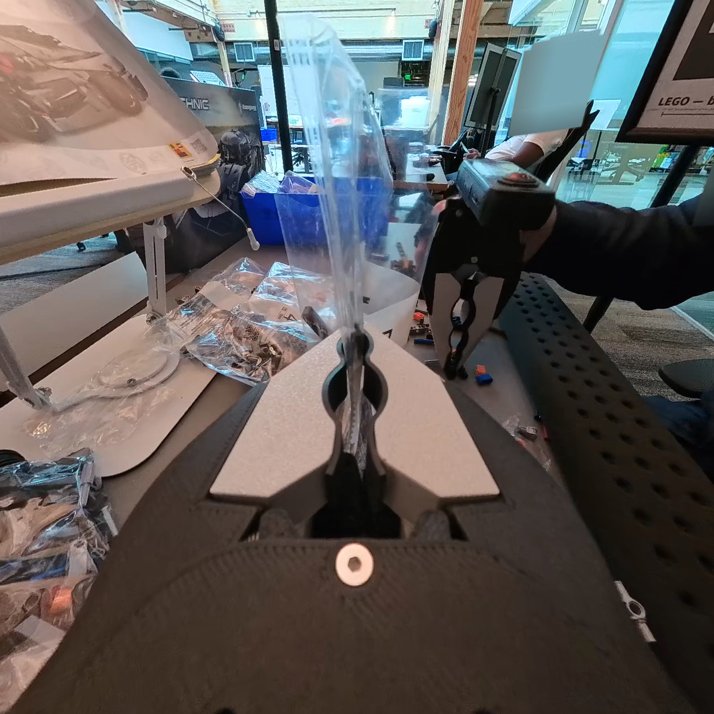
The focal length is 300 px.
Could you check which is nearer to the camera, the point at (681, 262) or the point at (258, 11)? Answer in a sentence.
Between the point at (681, 262) and the point at (258, 11), the one that comes first in depth is the point at (681, 262).
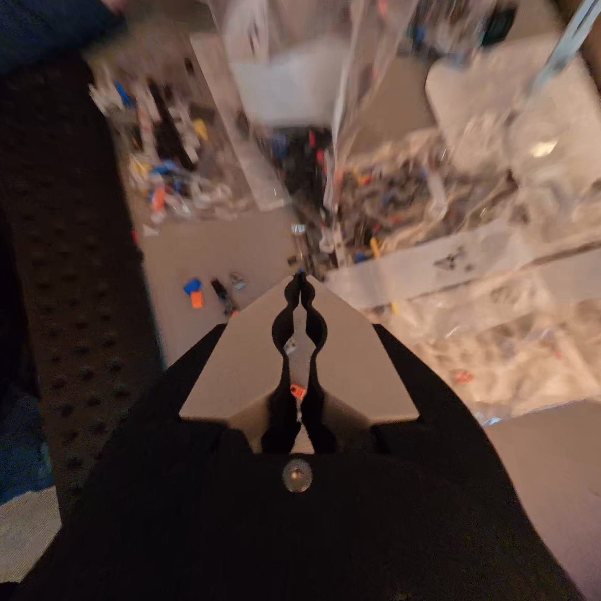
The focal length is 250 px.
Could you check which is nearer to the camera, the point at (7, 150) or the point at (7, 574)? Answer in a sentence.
Between the point at (7, 150) and the point at (7, 574), the one that comes first in depth is the point at (7, 150).
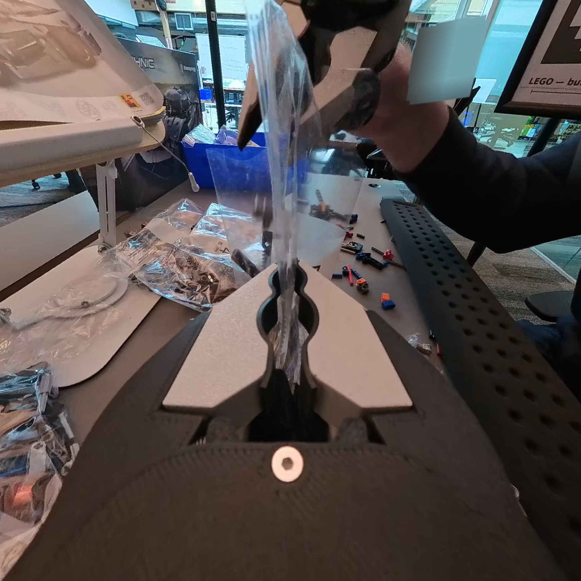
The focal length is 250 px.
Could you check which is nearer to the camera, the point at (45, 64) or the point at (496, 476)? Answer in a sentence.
Between the point at (45, 64) and the point at (496, 476), the one that comes first in depth is the point at (496, 476).
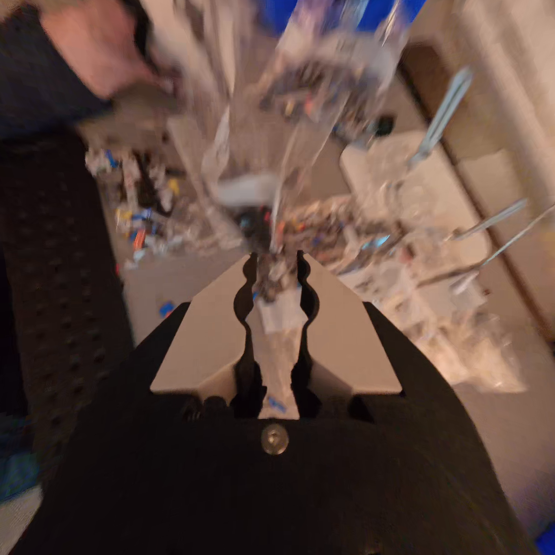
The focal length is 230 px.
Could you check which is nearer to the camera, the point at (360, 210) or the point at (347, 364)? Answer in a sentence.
Between the point at (360, 210) and the point at (347, 364), the one that comes first in depth is the point at (347, 364).
